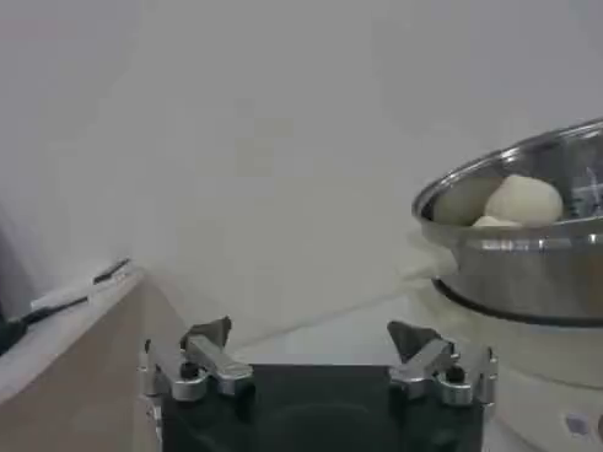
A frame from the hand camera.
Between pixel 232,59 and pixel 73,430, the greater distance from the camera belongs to pixel 73,430.
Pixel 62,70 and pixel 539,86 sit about 767 millimetres from each other.
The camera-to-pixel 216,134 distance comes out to 681 millimetres.
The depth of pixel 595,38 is 591 millimetres.
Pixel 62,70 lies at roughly 668 millimetres from the camera.
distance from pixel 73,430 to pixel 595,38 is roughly 1149 millimetres
